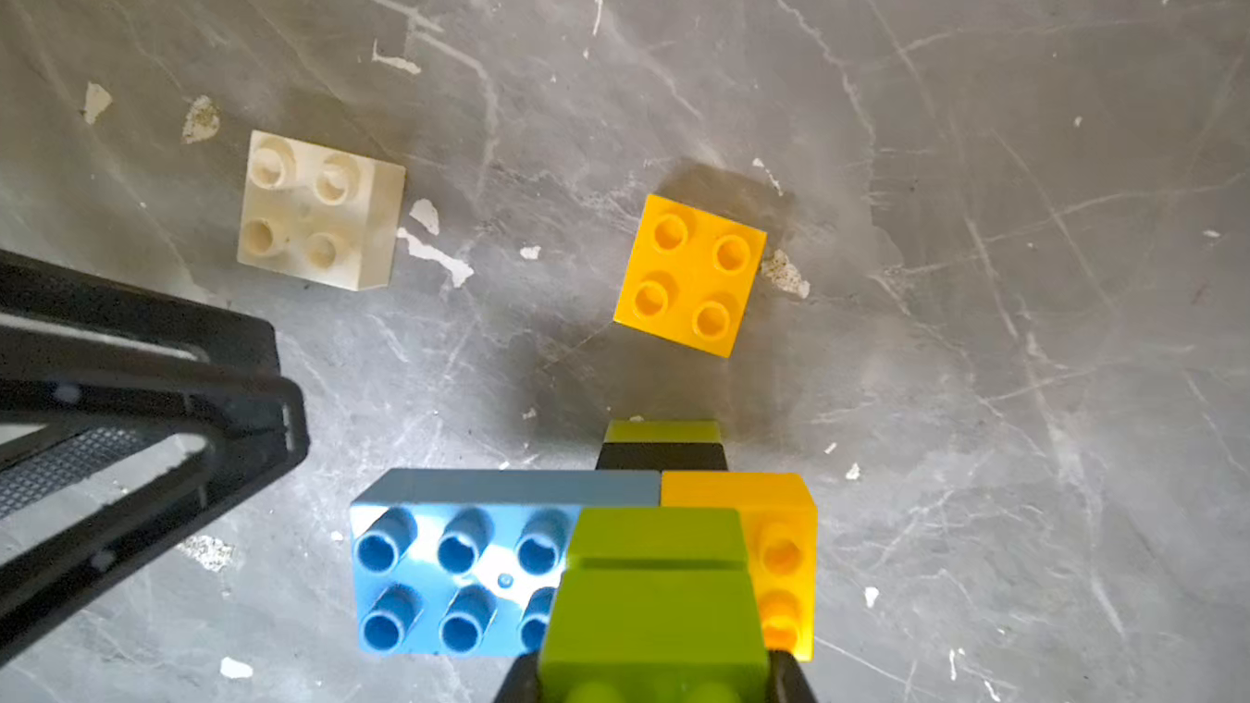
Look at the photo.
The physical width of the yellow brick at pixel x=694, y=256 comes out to 3 centimetres.
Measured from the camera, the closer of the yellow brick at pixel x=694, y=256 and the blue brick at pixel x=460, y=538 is the blue brick.
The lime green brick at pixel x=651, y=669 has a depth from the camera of 8 centimetres.
